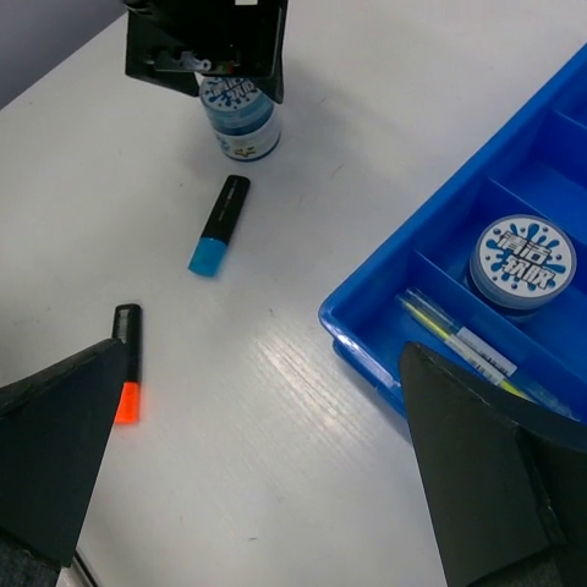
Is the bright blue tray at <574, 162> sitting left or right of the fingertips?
right
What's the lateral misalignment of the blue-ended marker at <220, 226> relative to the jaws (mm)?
49 to the left
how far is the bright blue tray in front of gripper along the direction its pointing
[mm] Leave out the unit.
256
